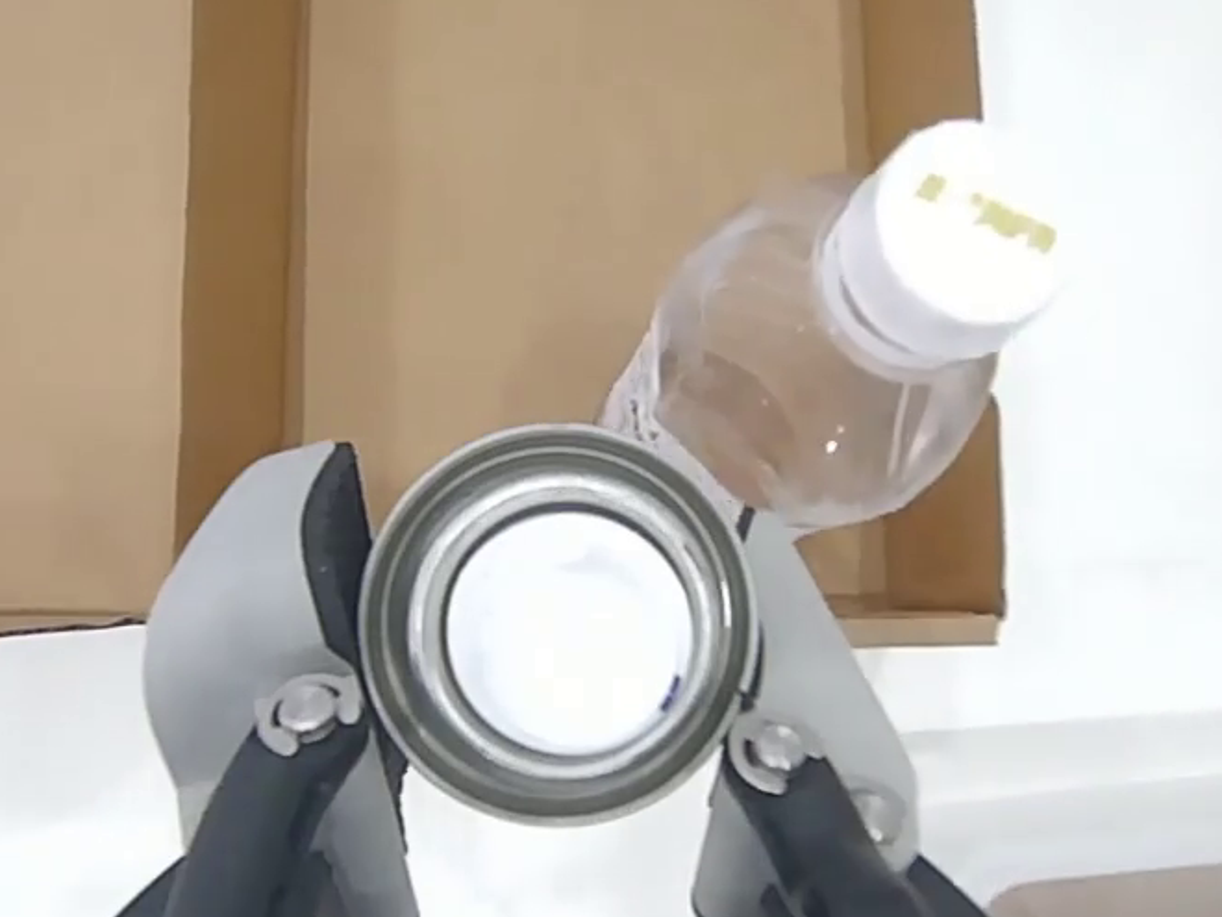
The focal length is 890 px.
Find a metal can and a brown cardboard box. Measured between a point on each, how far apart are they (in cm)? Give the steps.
Metal can: at (556, 601), depth ≈ 10.4 cm
Brown cardboard box: at (78, 37), depth ≈ 23.3 cm
Gap in the image plane ≈ 19.5 cm
Depth gap = 23.3 − 10.4 = 12.9 cm
Distance = √(gap in the image plane² + depth gap²) = √(19.5² + 12.9²) = 23.4 cm
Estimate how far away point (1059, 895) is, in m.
0.29
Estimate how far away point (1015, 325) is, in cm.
11.5
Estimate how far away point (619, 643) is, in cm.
10.3
